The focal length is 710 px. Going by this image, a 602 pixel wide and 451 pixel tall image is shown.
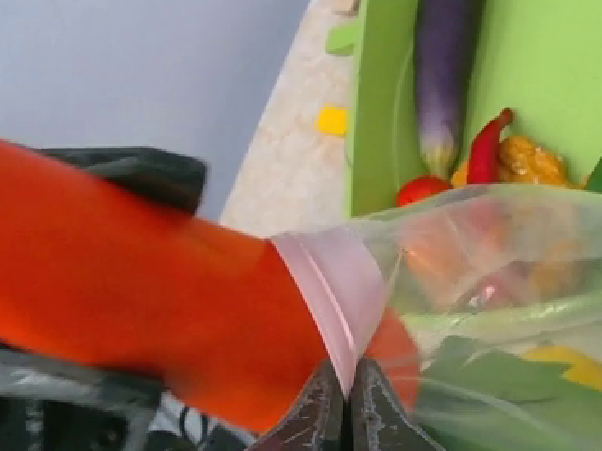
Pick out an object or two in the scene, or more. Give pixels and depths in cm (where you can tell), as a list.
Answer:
- pink zipper (333, 287)
- eggplant (445, 38): 53.9 cm

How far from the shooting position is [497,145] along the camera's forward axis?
1.576 feet

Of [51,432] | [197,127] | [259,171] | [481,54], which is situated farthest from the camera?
[197,127]

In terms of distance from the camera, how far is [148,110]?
769 mm

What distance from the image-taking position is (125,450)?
6.99 inches

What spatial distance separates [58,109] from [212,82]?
167mm

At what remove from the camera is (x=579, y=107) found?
47.1 cm

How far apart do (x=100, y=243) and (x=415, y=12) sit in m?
0.501

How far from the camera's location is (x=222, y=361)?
13.8 cm

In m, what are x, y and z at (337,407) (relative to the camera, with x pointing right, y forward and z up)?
(0.006, 0.114, -0.030)

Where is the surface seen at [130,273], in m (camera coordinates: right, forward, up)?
(-0.029, 0.127, -0.009)

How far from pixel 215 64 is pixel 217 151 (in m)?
0.095

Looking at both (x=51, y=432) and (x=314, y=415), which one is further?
(x=51, y=432)

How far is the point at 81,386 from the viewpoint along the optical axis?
0.127 m

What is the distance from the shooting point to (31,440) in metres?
0.182

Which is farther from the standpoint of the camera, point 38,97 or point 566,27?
point 38,97

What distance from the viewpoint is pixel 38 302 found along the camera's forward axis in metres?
0.120

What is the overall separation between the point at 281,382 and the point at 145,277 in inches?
1.50
